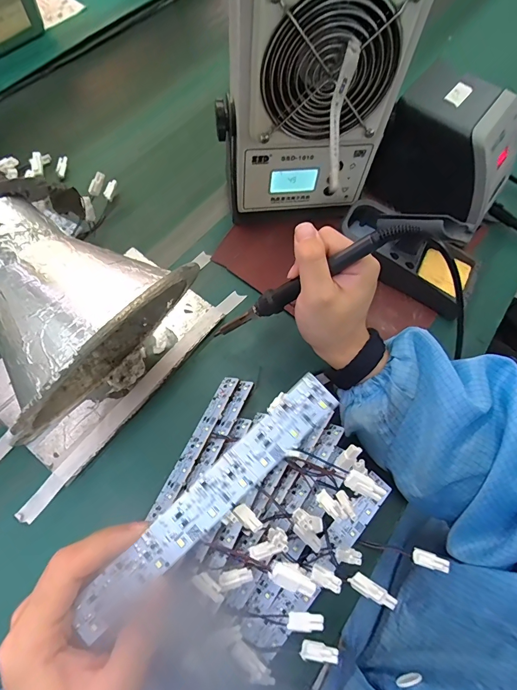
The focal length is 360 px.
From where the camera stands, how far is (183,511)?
20.9 centimetres

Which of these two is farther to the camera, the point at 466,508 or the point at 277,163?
the point at 277,163

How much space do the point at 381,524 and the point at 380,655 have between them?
14.3 cm

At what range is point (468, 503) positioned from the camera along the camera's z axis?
1.071 feet

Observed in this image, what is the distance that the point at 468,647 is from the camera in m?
0.300

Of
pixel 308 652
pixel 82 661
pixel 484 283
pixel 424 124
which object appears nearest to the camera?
pixel 82 661

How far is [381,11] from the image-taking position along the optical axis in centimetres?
27.9

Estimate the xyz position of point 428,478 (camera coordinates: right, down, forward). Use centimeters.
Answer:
(14.4, 11.4, 30.9)

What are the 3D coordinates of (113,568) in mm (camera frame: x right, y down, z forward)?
(-83, 127, 207)

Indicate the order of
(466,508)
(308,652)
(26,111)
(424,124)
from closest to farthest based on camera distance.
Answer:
1. (308,652)
2. (466,508)
3. (424,124)
4. (26,111)

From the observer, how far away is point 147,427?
351mm

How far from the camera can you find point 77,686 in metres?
0.182

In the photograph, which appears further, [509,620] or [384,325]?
[384,325]

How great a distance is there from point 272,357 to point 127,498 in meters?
0.193

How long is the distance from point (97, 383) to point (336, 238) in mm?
246

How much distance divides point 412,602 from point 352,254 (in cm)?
35.7

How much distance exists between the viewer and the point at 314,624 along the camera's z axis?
255 mm

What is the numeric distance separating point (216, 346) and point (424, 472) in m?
0.229

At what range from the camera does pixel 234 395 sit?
0.355m

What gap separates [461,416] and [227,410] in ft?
0.657

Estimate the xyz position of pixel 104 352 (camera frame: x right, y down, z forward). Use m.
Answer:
(-0.144, 0.007, 0.338)

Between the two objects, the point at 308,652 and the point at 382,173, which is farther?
the point at 382,173

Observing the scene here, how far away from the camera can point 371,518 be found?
1.084 feet
